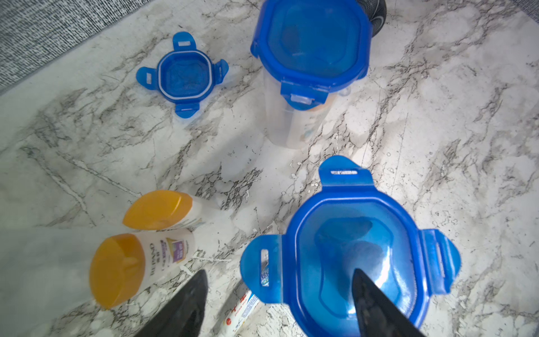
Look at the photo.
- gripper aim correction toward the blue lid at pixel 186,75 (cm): 12.8 to the left / 8.1 up
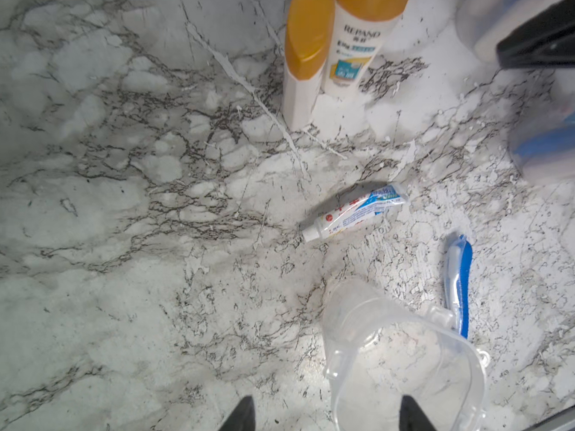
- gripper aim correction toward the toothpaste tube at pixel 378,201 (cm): 5.2 to the right / 0.7 up
